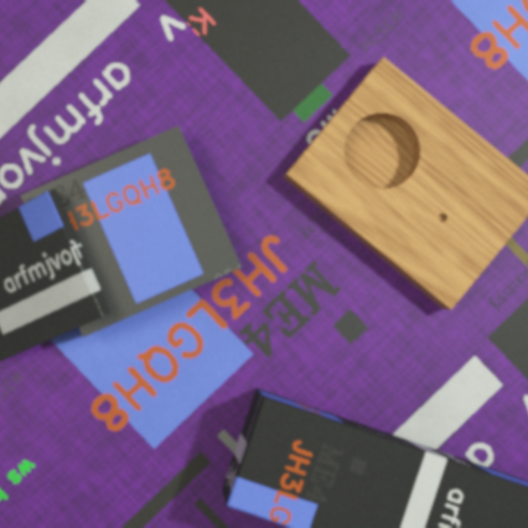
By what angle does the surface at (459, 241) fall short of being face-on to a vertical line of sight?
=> Roughly 0°.
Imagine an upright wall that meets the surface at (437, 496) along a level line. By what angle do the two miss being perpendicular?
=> Roughly 0°.
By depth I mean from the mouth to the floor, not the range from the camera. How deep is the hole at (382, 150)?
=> Roughly 1.5cm.
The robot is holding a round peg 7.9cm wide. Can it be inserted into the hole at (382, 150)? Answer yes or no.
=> No.
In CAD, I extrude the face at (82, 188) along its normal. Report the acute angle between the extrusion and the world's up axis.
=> Roughly 0°.
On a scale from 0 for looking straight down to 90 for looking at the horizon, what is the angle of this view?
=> Roughly 6°.
